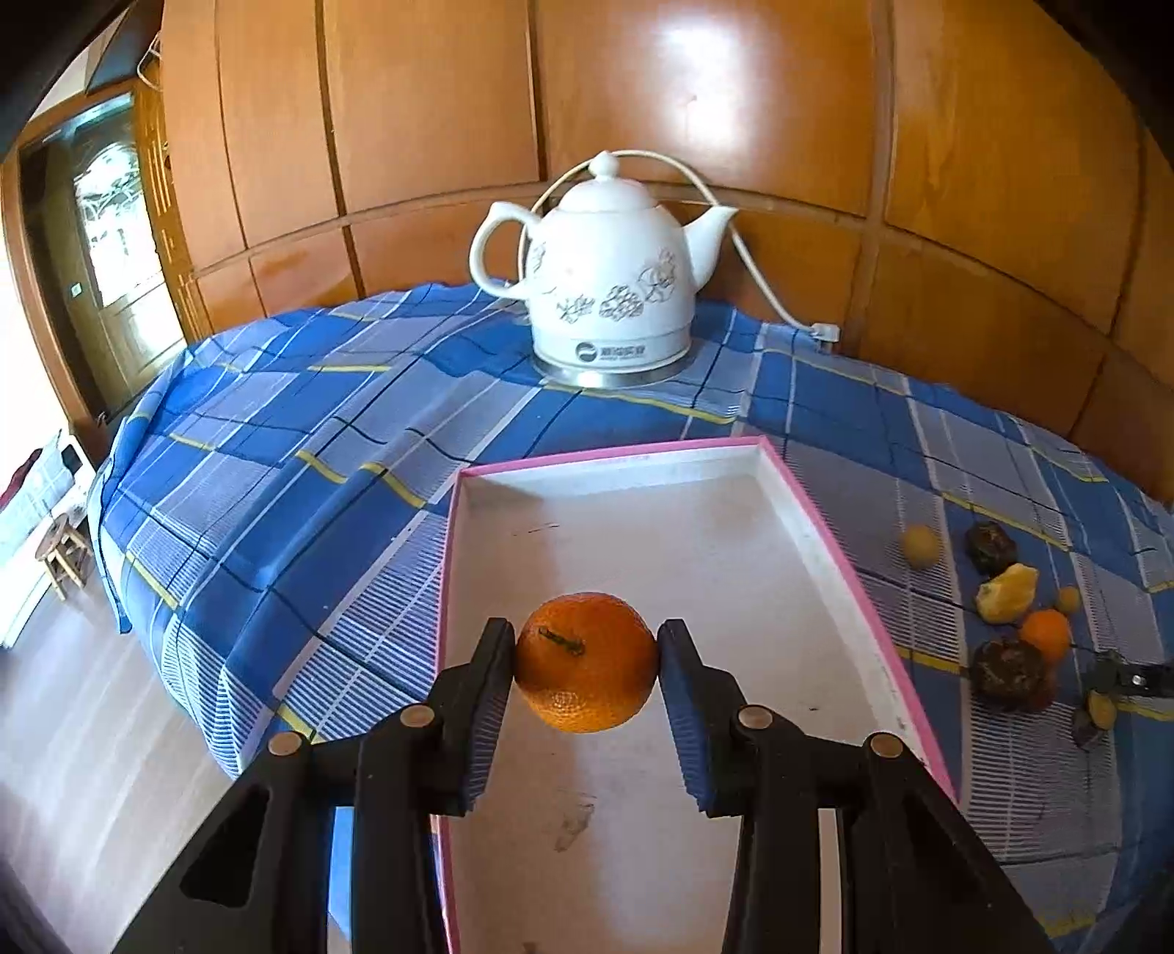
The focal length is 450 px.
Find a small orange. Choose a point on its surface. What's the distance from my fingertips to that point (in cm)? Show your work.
Where the fingertips would meet: at (582, 629), depth ≈ 13.1 cm
Small orange: at (585, 657), depth ≈ 10.5 cm
Ahead = object depth − fingertip depth = 10.5 − 13.1 = -2.6 cm
Right of the fingertips ≈ 0.1 cm
Down from the fingertips ≈ 0.1 cm
Distance = √(ahead² + right² + down²) = √((-2.6)² + 0.1² + 0.1²) = 2.6 cm
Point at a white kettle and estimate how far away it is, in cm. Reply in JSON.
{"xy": [613, 279], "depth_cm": 31.2}
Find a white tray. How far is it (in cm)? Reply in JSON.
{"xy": [585, 846], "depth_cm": 13.8}
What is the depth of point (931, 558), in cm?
21.4
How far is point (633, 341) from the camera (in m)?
0.35
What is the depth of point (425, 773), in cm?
6.6
